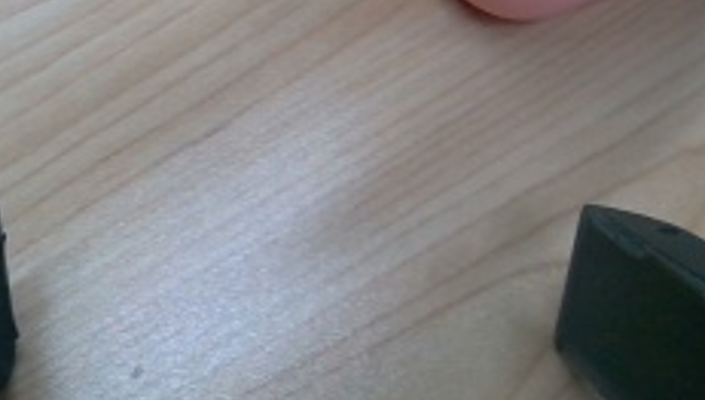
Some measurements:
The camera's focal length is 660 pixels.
Prompt: the depth at the surface at (215, 117) in cm?
Response: 11.7cm or so.

Prompt: the depth at the surface at (441, 123) in cm?
Response: 12.3cm or so.

Prompt: the depth at the surface at (468, 203) in cm?
Response: 11.6cm or so.

